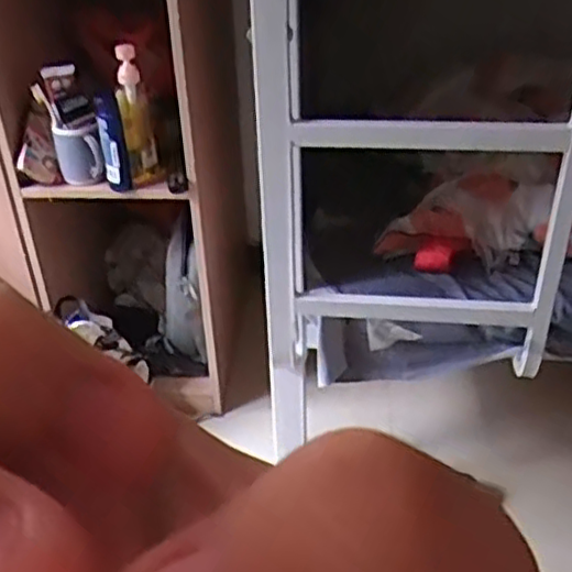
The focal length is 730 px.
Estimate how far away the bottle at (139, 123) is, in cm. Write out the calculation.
Opposite edges: (121, 43), (149, 185)
Actual span ≈ 26.0 cm
Span in the image = √((149 − 121)² + (185 − 43)²) = 145 px
Depth = focal length × actual span ÷ span in the image = 730 × 26.0 ÷ 145 = 130.9 cm
